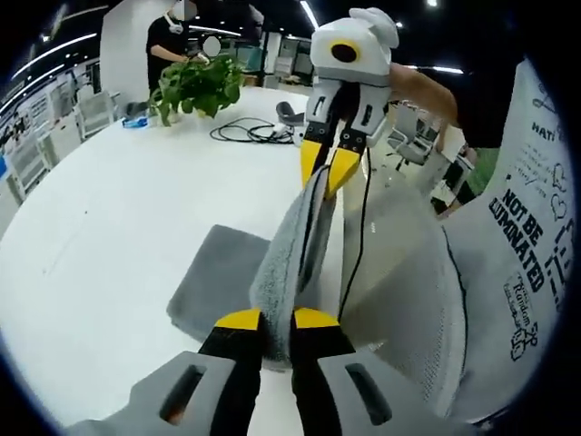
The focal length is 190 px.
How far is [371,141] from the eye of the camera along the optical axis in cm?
15.6

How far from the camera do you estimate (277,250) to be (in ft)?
0.439

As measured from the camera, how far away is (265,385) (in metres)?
0.183

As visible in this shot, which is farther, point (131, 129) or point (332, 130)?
point (131, 129)

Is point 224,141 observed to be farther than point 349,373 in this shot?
Yes

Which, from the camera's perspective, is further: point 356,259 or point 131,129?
point 131,129

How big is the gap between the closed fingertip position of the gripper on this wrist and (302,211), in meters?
0.063

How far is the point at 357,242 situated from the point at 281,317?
1.058ft

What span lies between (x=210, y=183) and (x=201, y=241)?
0.550 ft

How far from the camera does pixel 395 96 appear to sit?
18.4cm

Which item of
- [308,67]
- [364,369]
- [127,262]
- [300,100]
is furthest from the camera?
[308,67]

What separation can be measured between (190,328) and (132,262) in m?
0.158

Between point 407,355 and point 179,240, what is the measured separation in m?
0.399

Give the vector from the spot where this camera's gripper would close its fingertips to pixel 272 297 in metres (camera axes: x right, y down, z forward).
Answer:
(-0.004, -0.005, -0.016)

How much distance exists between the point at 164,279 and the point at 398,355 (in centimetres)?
35.9

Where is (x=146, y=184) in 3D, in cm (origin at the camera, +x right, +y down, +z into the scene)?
(-34.1, -8.9, 38.1)

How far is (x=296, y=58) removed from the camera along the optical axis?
4590 millimetres

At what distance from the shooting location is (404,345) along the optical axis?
0.177m

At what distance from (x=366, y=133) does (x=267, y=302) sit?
0.534ft

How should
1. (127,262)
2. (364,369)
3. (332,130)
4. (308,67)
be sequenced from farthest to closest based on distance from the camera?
(308,67) > (127,262) > (332,130) > (364,369)

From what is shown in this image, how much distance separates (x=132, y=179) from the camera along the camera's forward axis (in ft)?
1.262

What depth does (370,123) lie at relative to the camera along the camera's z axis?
6.00 inches

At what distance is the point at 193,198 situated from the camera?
1.252ft

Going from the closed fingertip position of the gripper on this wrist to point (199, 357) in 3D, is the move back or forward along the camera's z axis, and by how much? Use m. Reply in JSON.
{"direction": "back", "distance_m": 0.071}

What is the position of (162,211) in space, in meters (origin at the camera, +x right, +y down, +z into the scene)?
(-0.253, -0.020, 0.340)

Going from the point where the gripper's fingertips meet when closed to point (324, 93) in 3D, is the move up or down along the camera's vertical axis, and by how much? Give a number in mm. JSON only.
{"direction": "up", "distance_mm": 188}

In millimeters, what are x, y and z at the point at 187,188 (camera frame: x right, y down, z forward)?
(-222, -74, 398)
